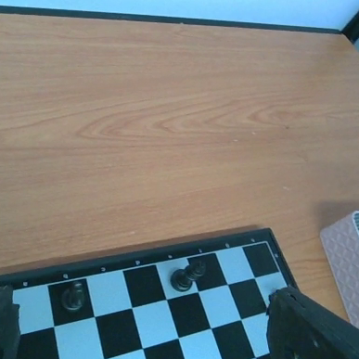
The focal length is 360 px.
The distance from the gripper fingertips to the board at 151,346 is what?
8.3 in
